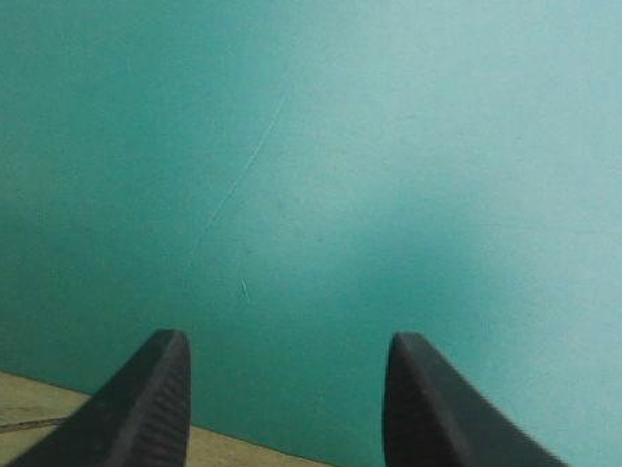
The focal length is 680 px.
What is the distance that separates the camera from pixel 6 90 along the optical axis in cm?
29.4

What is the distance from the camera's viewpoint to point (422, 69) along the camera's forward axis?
26.3cm

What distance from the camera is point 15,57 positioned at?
293 mm

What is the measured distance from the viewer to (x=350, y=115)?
0.27 m

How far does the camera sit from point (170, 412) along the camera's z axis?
10.5 centimetres

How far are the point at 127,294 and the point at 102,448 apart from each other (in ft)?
0.70

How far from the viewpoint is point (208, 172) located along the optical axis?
28.0 cm

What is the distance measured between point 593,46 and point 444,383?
19.5 cm

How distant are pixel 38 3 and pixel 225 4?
0.280ft

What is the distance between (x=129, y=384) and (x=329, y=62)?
0.20 metres

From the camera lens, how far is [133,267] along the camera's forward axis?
0.29m

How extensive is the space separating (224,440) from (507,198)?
0.15 m

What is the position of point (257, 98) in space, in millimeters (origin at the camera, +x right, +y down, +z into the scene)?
(-22, -55, 275)

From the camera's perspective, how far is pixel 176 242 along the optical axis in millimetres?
283

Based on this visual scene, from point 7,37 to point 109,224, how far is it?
9.5 cm

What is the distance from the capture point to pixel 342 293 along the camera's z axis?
0.892ft

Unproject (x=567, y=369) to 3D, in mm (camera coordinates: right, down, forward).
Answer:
(93, 50, 259)

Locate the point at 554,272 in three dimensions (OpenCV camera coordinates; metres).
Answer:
(0.090, 0.014, 0.258)
